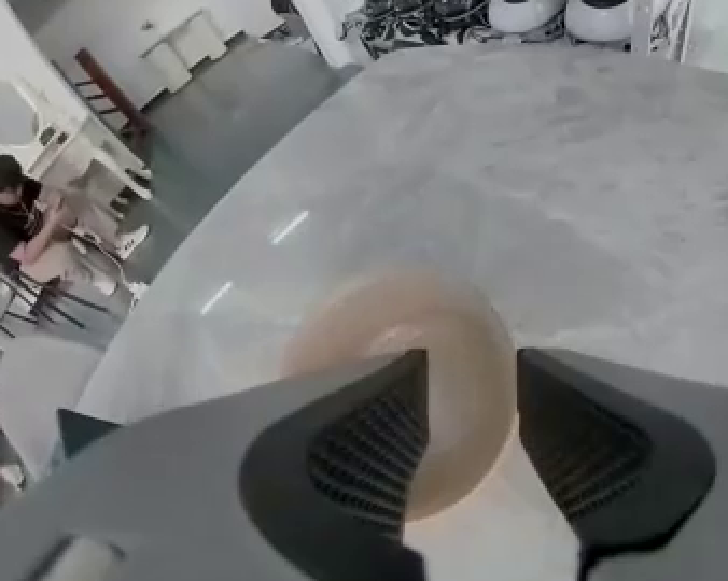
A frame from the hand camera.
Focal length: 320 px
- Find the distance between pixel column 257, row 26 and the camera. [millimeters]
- Somewhere near 4106 millimeters.
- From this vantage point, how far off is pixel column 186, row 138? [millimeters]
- The camera is 2904 millimeters from pixel column 186, row 138.
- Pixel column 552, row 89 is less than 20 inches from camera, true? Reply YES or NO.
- YES
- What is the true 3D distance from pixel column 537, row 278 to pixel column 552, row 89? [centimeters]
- That's roughly 21 centimeters.
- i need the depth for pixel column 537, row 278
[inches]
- Somewhere near 7 inches.
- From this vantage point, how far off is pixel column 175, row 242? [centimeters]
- Depth: 206 centimeters.
